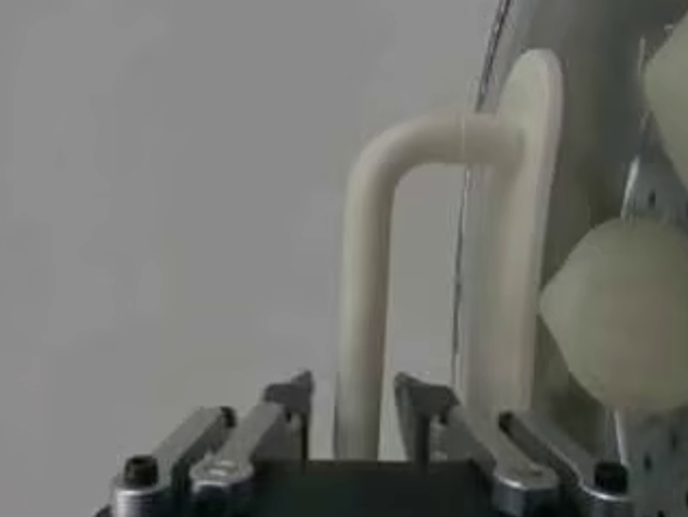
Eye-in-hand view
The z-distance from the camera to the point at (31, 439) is 51 cm.
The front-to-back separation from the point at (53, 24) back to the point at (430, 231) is 7 cm.
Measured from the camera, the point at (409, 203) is 50 cm away.
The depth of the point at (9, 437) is 51 cm.
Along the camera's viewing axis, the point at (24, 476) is 51 cm out.
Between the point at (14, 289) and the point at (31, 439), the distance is 11 cm.
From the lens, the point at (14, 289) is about 48 cm away.
